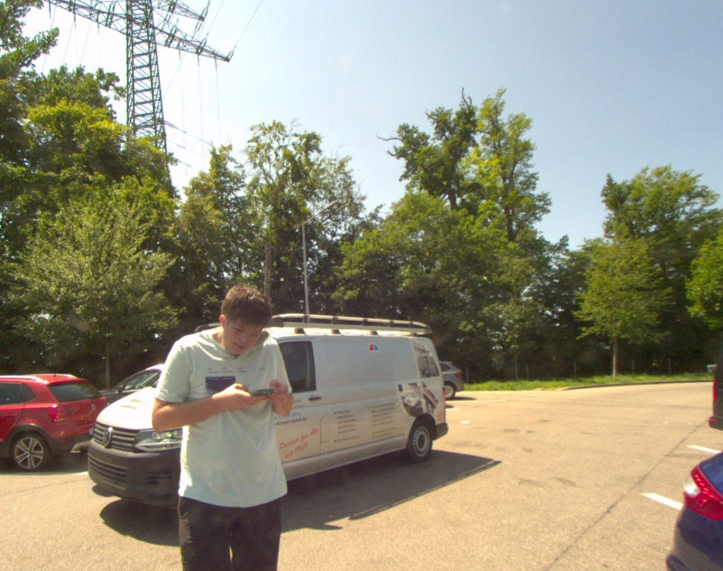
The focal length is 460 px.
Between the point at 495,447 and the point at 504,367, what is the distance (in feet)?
90.8

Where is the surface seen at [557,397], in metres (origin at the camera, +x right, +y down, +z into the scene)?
(7.54, 4.48, 18.35)

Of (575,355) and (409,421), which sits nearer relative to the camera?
(409,421)

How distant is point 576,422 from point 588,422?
256 millimetres

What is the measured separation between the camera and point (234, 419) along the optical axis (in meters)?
1.78

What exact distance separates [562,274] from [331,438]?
3843cm

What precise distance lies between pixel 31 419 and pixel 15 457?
589 millimetres

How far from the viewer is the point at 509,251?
33.0 metres

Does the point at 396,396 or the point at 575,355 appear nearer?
the point at 396,396

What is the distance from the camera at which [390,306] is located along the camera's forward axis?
94.5 ft

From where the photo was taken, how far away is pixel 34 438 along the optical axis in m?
5.87

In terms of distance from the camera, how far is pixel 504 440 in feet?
30.0

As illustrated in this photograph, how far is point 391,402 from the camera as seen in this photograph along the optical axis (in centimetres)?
605

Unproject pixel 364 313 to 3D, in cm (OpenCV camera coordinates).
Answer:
(4, 184, 2895)

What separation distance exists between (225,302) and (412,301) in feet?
41.1

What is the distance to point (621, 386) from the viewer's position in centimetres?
2343

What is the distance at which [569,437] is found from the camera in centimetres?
937

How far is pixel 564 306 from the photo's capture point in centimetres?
3546

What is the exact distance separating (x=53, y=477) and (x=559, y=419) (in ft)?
38.1

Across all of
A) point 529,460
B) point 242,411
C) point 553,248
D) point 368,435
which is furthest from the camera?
point 553,248

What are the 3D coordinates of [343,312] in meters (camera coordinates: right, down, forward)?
(-1.15, 1.66, 26.66)

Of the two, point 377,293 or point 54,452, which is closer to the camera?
point 54,452

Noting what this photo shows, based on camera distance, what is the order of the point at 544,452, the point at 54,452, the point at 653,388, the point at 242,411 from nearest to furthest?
1. the point at 242,411
2. the point at 54,452
3. the point at 544,452
4. the point at 653,388
